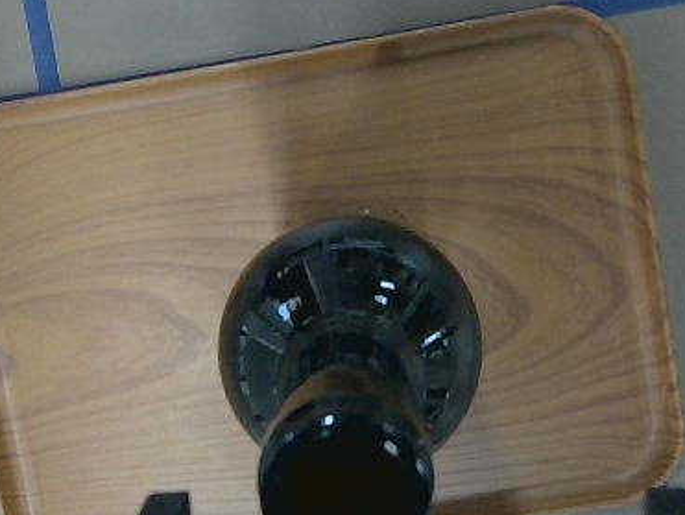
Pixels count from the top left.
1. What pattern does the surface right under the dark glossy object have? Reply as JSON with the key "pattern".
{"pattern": "wood grain"}
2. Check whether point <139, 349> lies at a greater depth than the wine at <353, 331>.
Yep
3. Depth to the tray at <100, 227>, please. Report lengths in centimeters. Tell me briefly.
Roughly 38.5 centimeters.
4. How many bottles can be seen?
There is one bottle.
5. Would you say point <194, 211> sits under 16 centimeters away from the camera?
Nope
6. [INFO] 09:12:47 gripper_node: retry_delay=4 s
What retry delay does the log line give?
The log line gives a retry delay of 4 s.
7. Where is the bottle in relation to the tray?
On the tray
